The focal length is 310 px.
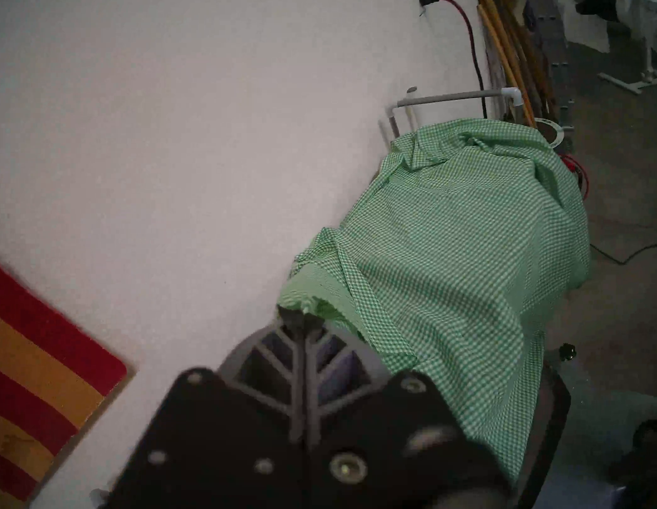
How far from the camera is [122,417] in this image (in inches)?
14.02

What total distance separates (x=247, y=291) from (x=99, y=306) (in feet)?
0.72

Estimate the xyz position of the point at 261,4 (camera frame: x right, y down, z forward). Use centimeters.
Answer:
(-10.1, -39.0, 41.5)

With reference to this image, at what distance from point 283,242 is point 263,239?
4.5 centimetres

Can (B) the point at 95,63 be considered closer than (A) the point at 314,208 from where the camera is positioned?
Yes

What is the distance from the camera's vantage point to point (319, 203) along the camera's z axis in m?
0.60

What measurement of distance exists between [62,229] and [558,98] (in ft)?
8.40

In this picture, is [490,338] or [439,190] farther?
[439,190]

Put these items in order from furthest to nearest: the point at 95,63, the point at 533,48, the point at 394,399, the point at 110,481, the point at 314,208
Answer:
the point at 533,48, the point at 314,208, the point at 110,481, the point at 95,63, the point at 394,399

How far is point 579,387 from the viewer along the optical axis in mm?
958

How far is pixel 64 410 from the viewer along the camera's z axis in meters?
0.29

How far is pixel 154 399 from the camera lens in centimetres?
39.1

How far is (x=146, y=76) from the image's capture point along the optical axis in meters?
0.31

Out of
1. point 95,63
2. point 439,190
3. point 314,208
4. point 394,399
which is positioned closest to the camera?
point 394,399

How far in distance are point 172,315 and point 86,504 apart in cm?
30.7

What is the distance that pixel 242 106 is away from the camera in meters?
0.43

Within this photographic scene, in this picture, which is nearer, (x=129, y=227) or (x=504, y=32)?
(x=129, y=227)

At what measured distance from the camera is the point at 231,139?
423 mm

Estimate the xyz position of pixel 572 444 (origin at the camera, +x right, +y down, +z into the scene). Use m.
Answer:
(0.802, 0.624, 0.853)

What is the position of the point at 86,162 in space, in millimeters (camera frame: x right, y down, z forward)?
(-261, -98, 284)

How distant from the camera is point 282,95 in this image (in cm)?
48.1

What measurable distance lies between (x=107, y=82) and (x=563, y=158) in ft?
5.83

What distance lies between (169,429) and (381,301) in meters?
0.39
